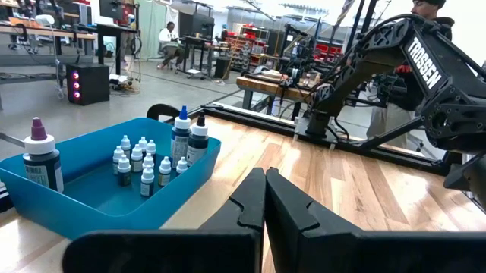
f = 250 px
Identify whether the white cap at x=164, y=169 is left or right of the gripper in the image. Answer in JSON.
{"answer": "left"}
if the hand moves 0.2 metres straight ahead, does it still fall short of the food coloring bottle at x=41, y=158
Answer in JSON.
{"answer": false}
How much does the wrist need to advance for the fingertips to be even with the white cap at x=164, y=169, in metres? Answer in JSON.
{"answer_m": 0.27}
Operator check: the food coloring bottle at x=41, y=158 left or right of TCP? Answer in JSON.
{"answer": "left"}
